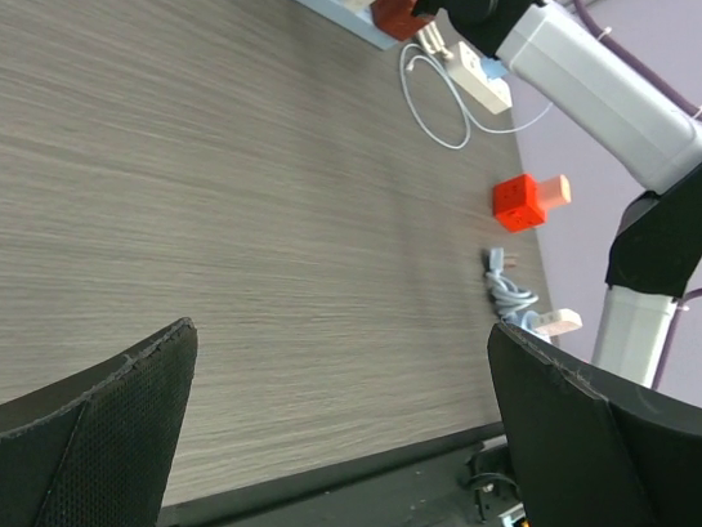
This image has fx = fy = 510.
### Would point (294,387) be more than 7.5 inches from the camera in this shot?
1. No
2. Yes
2

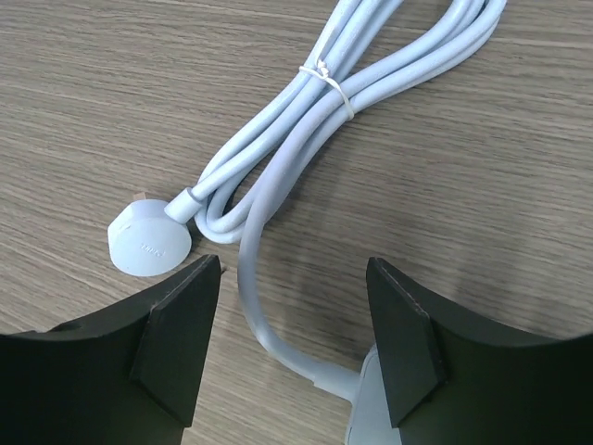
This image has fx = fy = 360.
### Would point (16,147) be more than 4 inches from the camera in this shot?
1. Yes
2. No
1

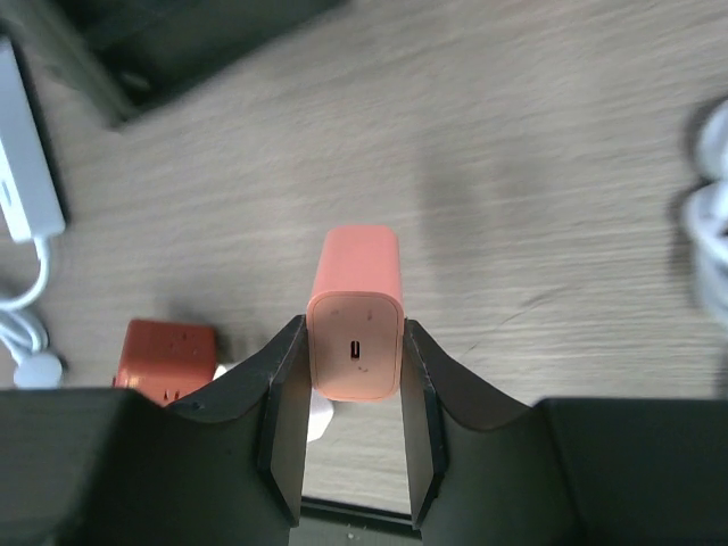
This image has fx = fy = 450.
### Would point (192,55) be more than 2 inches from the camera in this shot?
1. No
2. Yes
2

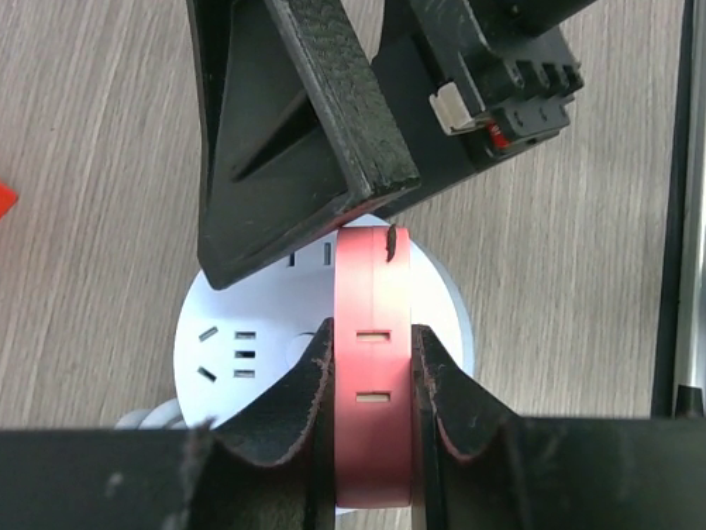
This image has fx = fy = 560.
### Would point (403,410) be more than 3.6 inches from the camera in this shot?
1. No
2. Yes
2

